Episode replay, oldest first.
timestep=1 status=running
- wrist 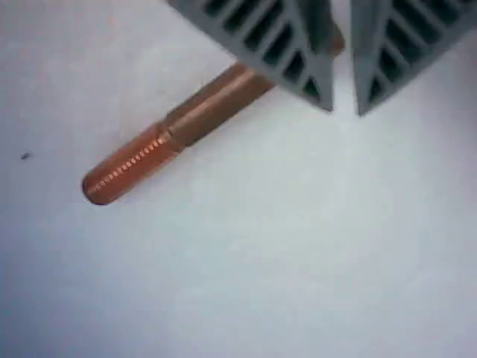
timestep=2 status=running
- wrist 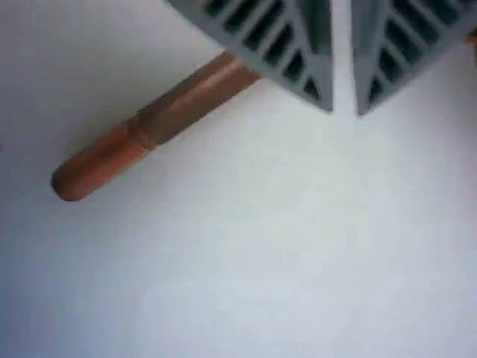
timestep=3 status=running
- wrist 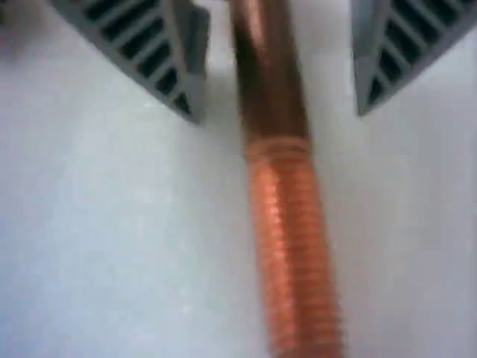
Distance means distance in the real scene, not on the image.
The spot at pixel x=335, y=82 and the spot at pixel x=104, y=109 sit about 6.8 centimetres from each other.
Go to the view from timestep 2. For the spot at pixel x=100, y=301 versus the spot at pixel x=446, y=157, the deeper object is the spot at pixel x=446, y=157.
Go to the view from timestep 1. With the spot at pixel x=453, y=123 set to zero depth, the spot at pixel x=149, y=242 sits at -3.1 centimetres.
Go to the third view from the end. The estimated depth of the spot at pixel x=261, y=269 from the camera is 16.9 centimetres.
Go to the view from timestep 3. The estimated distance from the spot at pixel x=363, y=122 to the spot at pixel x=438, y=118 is 2.2 centimetres.
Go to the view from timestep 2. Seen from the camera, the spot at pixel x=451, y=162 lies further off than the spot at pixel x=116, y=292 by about 3.7 centimetres.
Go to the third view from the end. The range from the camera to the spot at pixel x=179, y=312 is 15.9 centimetres.
